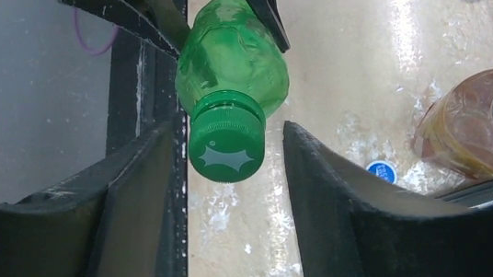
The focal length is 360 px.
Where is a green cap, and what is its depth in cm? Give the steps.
Location: (227, 132)
Edges: (226, 91), (226, 181)
Size in the image = 181 − 91 = 90 px
Physical size ≈ 3.5 cm
Depth = focal length × physical size / size in the image = 360 × 3.5 / 90 = 14.0 cm
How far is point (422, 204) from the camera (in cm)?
4.1
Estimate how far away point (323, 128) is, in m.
0.381
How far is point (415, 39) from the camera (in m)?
0.366
